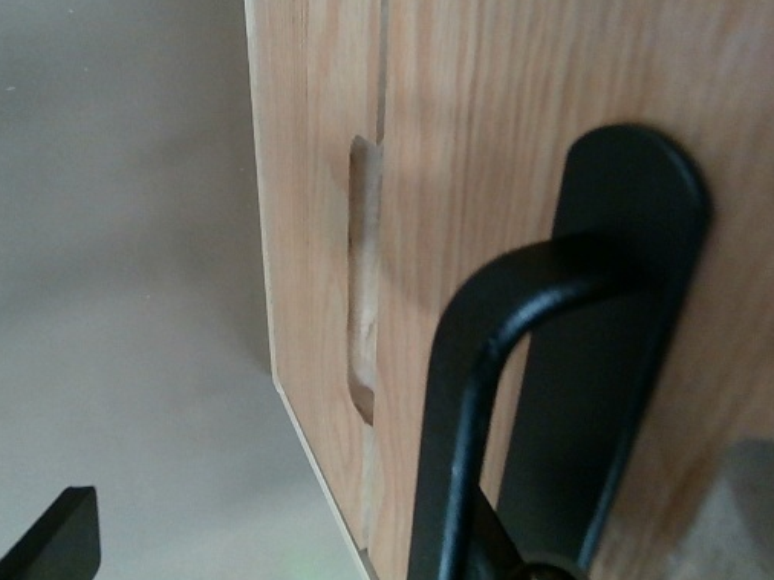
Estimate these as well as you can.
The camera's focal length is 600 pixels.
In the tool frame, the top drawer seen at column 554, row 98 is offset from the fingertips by 60 mm right, 94 mm up and 32 mm back.
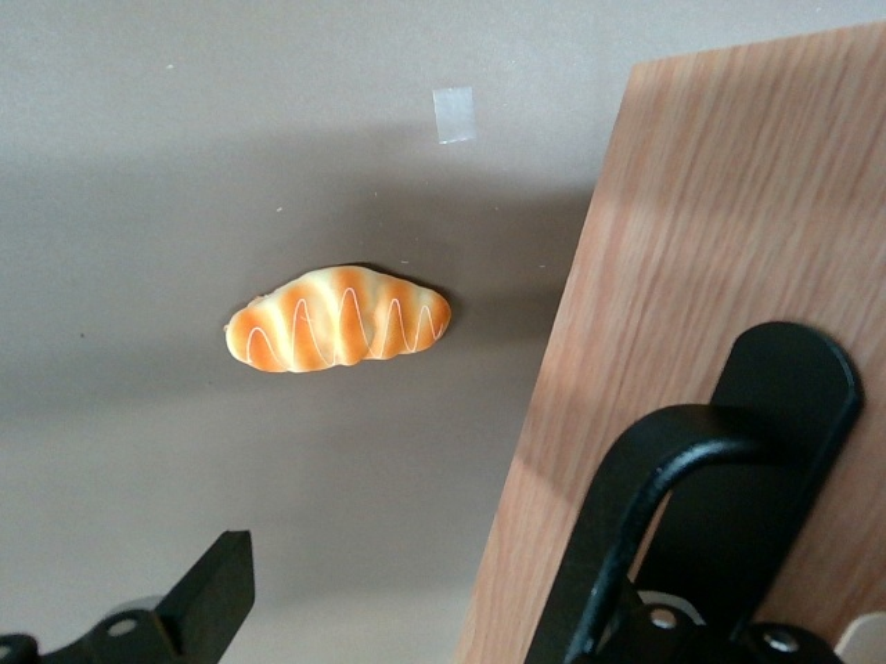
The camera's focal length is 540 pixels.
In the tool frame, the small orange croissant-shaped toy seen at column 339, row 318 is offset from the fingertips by 50 mm left, 39 mm up and 160 mm forward.
